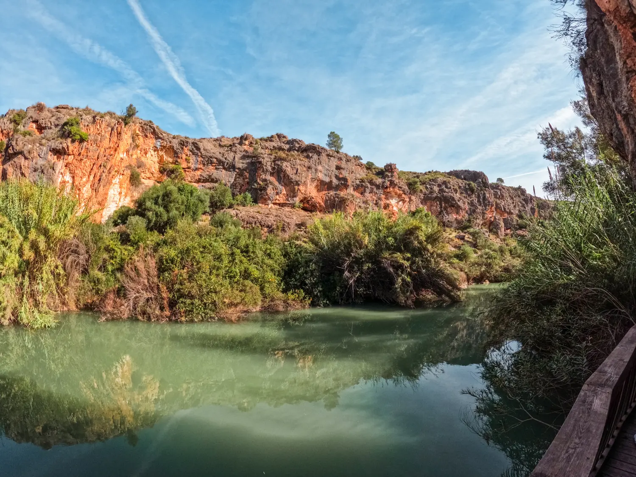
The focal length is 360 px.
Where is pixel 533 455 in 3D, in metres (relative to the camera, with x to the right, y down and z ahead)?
(2.72, 2.75, 4.57)

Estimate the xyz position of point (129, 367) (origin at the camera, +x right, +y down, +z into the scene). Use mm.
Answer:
(-4230, 2902, 8102)

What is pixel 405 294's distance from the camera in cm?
1656

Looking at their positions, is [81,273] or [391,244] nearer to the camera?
[81,273]

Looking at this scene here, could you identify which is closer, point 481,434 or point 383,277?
point 481,434

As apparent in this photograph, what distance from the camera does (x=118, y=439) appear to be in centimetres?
493

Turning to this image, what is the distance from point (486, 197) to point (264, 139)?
99.1ft

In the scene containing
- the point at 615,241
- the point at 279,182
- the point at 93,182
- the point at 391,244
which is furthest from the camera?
the point at 279,182

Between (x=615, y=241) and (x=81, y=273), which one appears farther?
(x=81, y=273)

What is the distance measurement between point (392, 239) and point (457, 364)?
9.22m

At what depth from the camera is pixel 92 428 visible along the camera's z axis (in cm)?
526

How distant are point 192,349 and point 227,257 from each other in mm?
5488

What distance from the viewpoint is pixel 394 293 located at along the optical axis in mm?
16797

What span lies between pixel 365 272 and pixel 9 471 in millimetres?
14548

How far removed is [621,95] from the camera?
6.20 m

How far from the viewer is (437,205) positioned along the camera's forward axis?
45688mm

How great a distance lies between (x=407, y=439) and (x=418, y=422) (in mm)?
632

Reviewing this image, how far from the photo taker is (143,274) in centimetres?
1288

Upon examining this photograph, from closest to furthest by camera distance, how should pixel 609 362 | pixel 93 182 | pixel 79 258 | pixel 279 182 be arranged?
pixel 609 362 < pixel 79 258 < pixel 93 182 < pixel 279 182

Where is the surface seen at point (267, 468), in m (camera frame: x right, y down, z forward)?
(-0.59, 2.66, 4.17)

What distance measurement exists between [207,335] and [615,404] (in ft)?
33.1

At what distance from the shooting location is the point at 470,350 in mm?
9742

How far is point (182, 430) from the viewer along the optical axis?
518 centimetres
